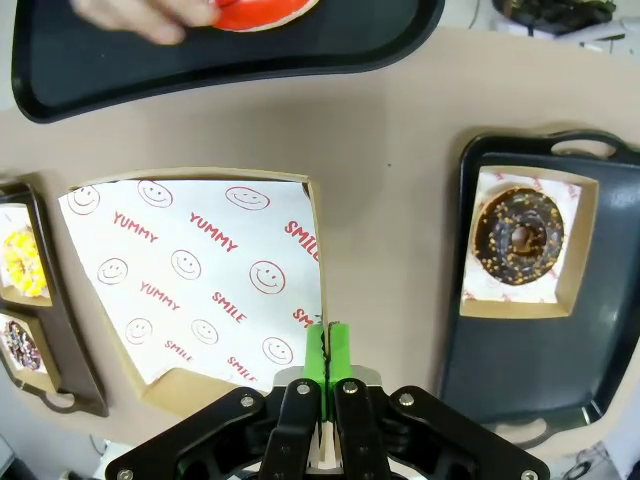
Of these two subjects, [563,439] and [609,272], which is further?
[563,439]

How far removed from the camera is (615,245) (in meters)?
0.322

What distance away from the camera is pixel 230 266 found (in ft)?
0.532

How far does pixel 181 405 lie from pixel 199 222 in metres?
0.120

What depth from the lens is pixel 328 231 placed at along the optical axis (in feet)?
1.173

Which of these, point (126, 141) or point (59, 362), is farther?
point (59, 362)

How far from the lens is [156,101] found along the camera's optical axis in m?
0.327

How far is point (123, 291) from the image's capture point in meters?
0.185

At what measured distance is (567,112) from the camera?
0.949ft

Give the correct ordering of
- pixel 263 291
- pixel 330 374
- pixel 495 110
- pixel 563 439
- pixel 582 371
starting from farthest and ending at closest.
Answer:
pixel 563 439 > pixel 582 371 > pixel 495 110 > pixel 263 291 > pixel 330 374

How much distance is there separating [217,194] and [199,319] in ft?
0.236

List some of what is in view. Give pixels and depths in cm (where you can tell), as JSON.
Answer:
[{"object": "dark chocolate donut", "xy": [520, 231], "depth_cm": 29.8}, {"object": "glossy red donut", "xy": [254, 11]}, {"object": "empty paper-lined box", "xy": [196, 279], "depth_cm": 17.0}]

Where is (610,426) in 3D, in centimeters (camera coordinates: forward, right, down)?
(42.7, 50.3, 31.0)

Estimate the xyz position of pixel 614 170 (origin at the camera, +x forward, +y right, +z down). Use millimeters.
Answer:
(296, 319, -84)

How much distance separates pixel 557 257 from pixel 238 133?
0.333 metres

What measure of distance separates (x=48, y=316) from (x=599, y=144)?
754 mm

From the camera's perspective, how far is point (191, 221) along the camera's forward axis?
0.511 ft

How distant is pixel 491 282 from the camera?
0.332 m
